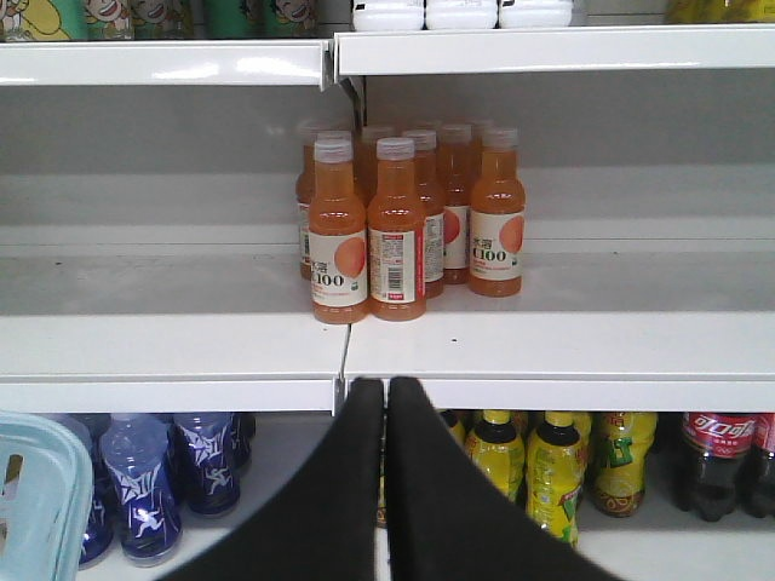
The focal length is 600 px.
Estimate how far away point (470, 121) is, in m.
0.824
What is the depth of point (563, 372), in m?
0.564
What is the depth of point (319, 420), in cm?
99.2
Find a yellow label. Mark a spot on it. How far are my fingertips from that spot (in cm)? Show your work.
Where the fingertips would meet: pixel (385, 421), depth ≈ 12.0 cm
Yellow label: pixel (555, 472), depth ≈ 66.7 cm
Ahead = object depth - fingertip depth = 66.7 - 12.0 = 54.7 cm
Right of the fingertips ≈ 18.8 cm
Down from the fingertips ≈ 19.2 cm
Distance = sqrt(ahead^2 + right^2 + down^2) = sqrt(54.7^2 + 18.8^2 + 19.2^2) = 60.9 cm
